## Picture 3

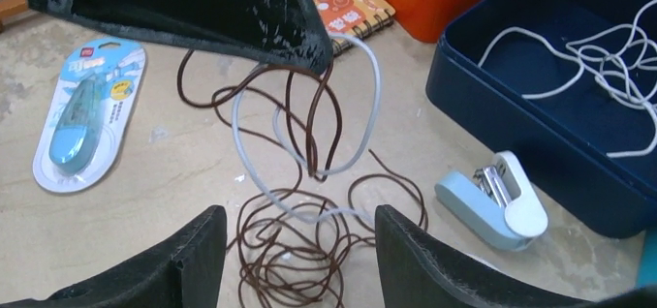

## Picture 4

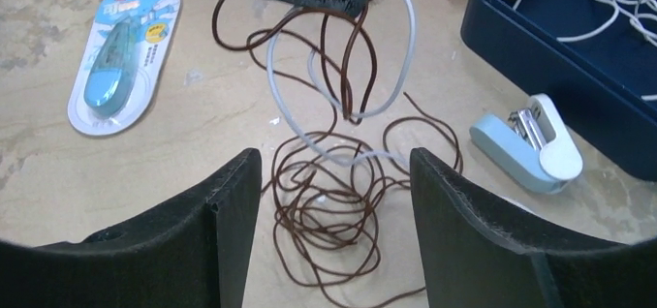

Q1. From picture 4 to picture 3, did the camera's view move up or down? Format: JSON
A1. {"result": "up"}

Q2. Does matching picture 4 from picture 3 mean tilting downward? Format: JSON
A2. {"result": "yes"}

